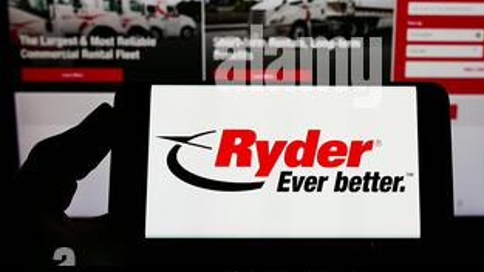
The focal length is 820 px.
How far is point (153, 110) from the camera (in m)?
0.356
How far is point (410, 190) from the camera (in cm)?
35.4
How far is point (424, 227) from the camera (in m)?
0.351
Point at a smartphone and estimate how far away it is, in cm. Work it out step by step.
Position in the image: (280, 164)
Opposite edges: (113, 167), (450, 161)
Size in pixels = sqrt((450 - 113)^2 + (167 - 161)^2) = 337 px
Actual size: about 14.7 cm
Depth = focal length * actual size / size in pixels = 820 * 14.7 / 337 = 35.8 cm
